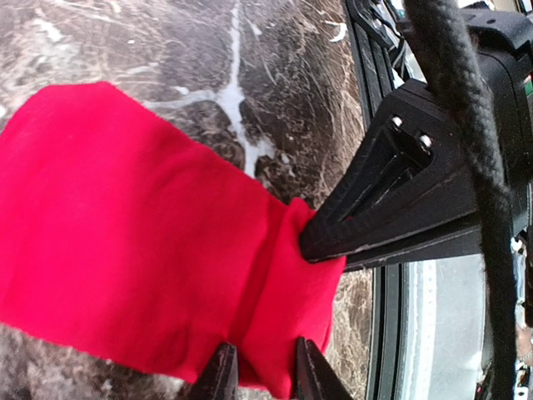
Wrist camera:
(1) Side of the red fabric sock at 146,254 with respect to the end effector: left or right?
Solution: left
(2) Looking at this wrist-camera photo, should the end effector go up or down to be pointed right at the red fabric sock at 146,254?
Solution: up
